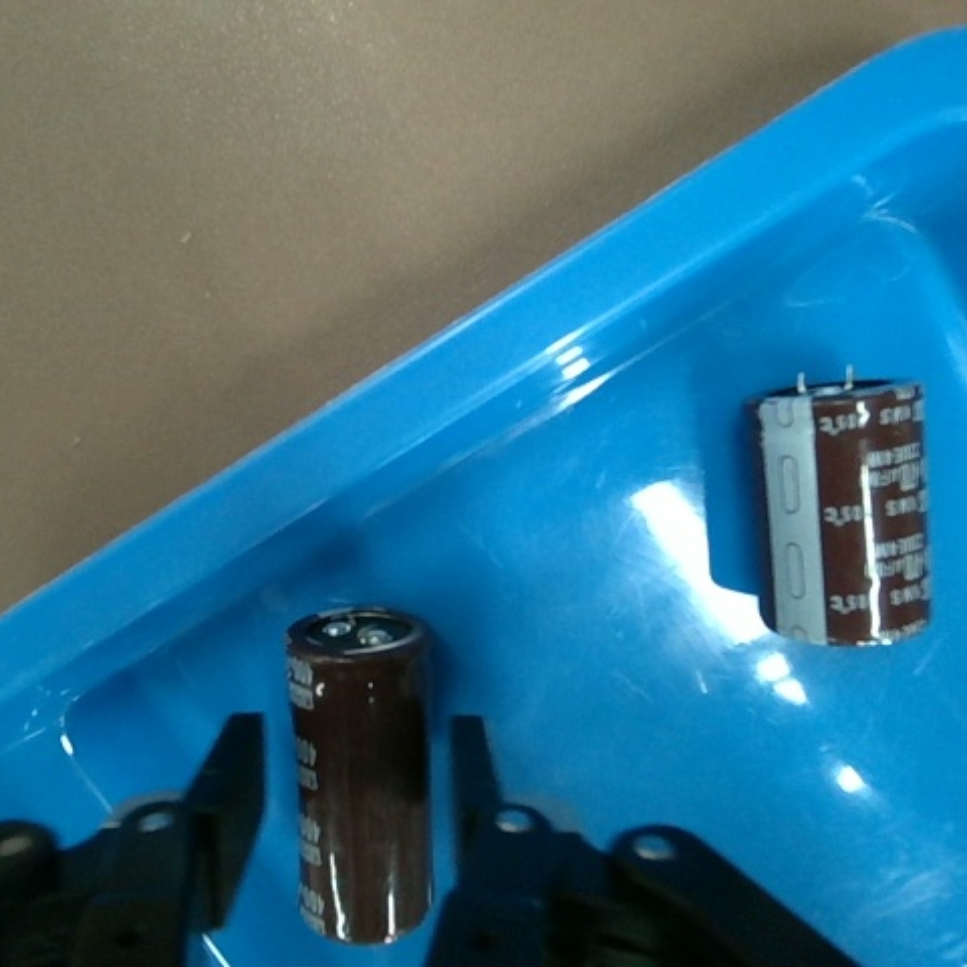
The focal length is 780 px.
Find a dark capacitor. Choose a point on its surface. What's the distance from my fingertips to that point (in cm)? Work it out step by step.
Where the fingertips would meet: at (354, 787), depth ≈ 16.4 cm
Dark capacitor: at (357, 776), depth ≈ 14.9 cm
Forward = object depth - fingertip depth = 14.9 - 16.4 = -1.5 cm
Right of the fingertips ≈ 0.2 cm
Down from the fingertips ≈ -0.8 cm
Straight-line distance = √(forward² + right² + down²) = √((-1.5)² + 0.2² + (-0.8)²) = 1.7 cm
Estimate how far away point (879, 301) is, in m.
0.156
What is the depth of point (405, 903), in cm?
15.7
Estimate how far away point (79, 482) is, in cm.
17.3
